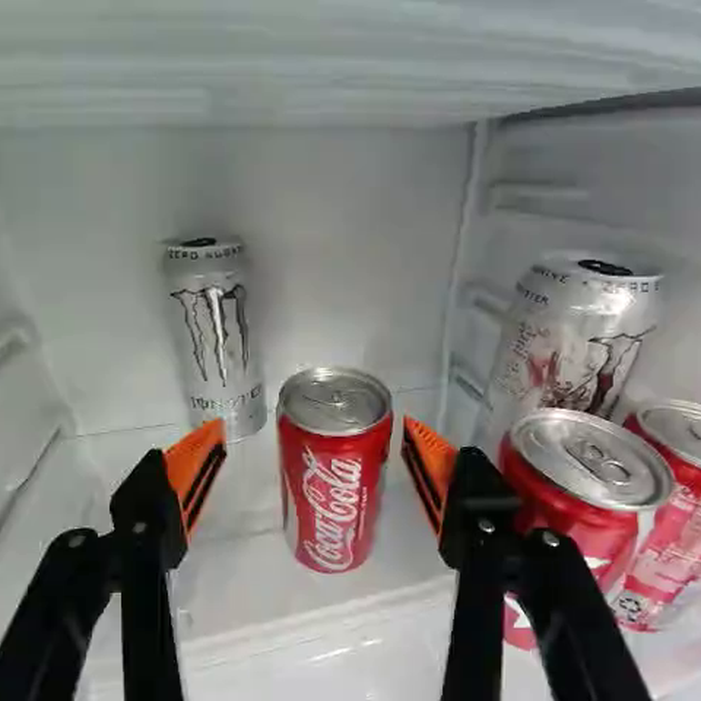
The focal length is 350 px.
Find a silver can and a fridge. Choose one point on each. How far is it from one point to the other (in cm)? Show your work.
Silver can: at (211, 303), depth ≈ 22.6 cm
Fridge: at (395, 154), depth ≈ 27.3 cm
Offset in the image plane ≈ 18.2 cm
Depth offset = 27.3 − 22.6 = 4.7 cm
Total distance = √(offset in the image plane² + depth offset²) = √(18.2² + 4.7²) = 18.8 cm
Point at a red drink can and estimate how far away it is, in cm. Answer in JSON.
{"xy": [590, 481], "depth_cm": 12.5}
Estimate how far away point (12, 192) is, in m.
0.23
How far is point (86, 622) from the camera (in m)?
0.11
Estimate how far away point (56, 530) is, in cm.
27.1
